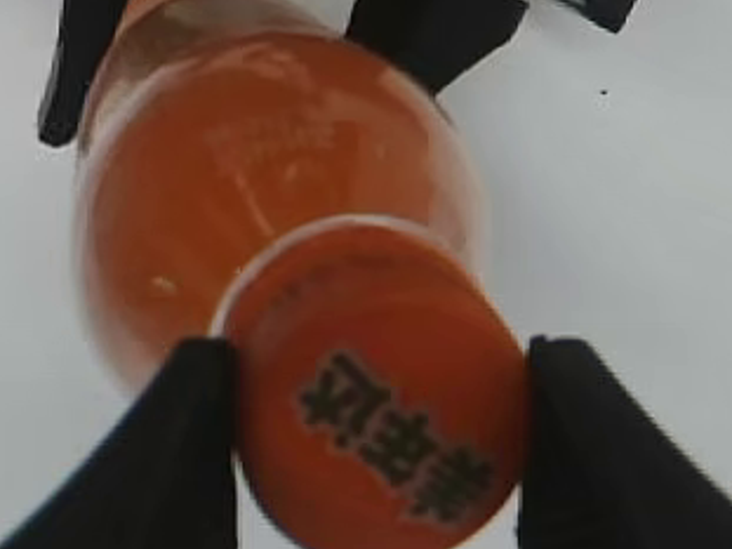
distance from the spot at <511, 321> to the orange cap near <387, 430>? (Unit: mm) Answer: 281 millimeters
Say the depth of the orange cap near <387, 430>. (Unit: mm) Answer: 109 millimeters
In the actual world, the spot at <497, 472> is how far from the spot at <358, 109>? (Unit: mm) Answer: 60 millimeters
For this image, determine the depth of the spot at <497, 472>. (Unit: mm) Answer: 111 millimeters
